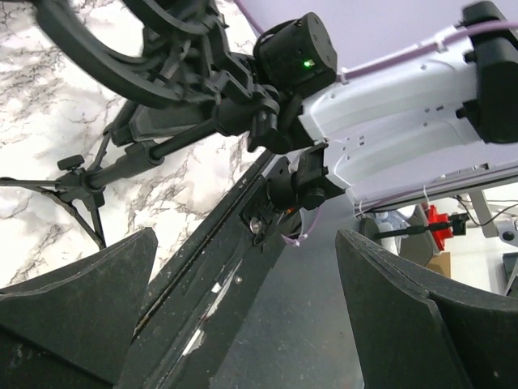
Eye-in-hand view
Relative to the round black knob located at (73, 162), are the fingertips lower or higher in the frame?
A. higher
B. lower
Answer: B
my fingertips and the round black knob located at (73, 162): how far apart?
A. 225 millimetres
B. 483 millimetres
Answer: A
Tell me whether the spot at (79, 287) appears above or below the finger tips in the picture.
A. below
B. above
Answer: A
